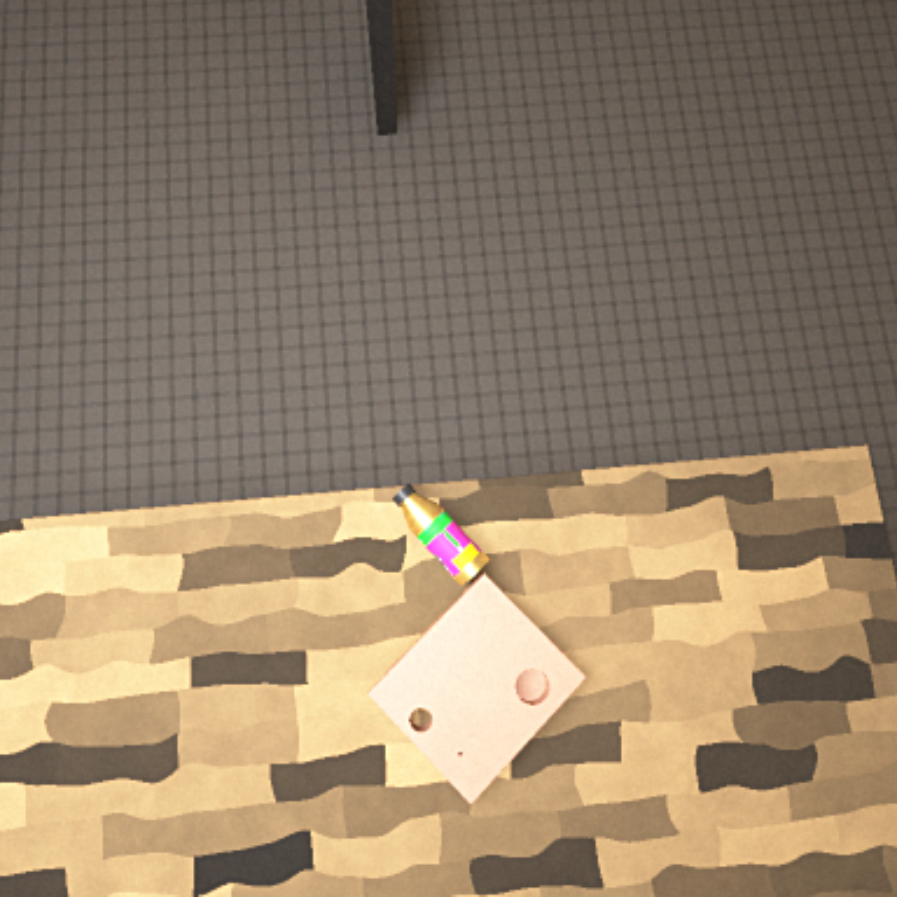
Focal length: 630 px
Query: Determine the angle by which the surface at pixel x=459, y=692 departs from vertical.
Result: about 90 degrees
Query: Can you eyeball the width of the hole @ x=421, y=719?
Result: about 28 mm
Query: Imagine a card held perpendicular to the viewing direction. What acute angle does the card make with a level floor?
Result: about 11 degrees
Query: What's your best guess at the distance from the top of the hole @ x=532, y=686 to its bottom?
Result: about 25 mm
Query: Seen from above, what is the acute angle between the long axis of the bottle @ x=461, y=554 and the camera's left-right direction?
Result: about 47 degrees
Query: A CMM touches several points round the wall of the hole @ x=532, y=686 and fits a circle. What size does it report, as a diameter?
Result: about 43 mm
